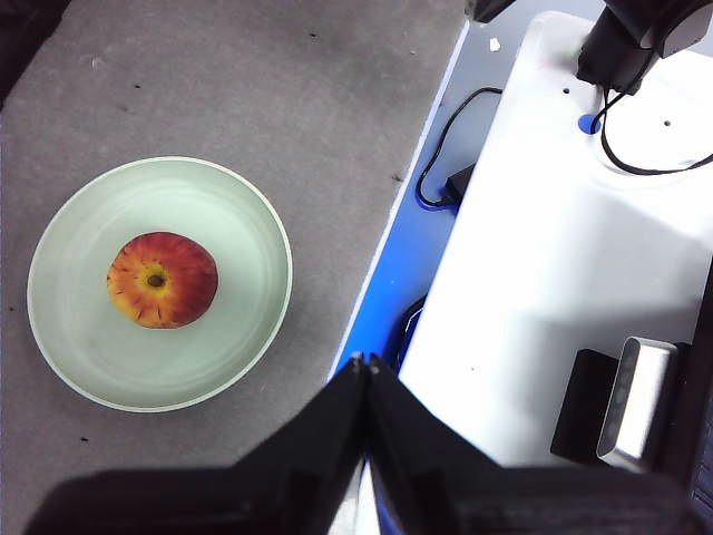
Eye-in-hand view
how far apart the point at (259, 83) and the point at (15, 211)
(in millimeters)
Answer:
235 mm
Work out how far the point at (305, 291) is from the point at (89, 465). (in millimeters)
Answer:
205 mm
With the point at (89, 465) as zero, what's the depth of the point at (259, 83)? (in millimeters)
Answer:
87 mm
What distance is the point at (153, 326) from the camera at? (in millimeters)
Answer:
387 mm
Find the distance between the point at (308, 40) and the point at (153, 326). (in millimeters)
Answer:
293 mm
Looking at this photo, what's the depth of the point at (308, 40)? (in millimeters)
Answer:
477 mm
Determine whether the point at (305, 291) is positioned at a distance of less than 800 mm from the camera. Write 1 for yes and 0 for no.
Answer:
1
